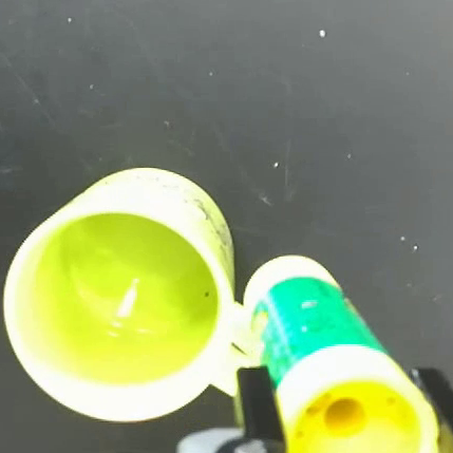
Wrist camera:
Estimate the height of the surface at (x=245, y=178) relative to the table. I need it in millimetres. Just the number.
0

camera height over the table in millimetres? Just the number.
367

